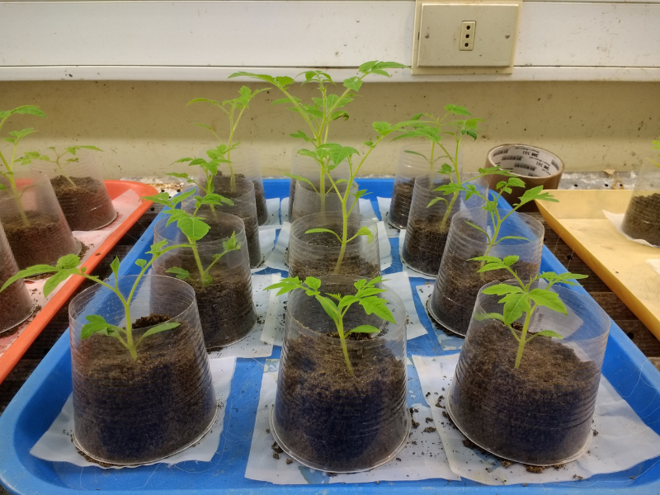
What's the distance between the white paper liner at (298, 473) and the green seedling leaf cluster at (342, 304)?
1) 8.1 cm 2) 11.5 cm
2
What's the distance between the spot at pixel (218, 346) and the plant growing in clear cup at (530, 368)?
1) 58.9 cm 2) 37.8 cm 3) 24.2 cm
3
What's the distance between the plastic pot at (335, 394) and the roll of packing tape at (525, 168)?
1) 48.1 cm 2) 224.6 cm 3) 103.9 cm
1
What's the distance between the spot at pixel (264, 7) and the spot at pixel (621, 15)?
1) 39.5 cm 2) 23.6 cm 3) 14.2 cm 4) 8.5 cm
1
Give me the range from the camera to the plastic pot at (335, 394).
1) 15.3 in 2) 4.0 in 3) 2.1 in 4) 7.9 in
1
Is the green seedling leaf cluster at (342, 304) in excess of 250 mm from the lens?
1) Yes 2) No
1
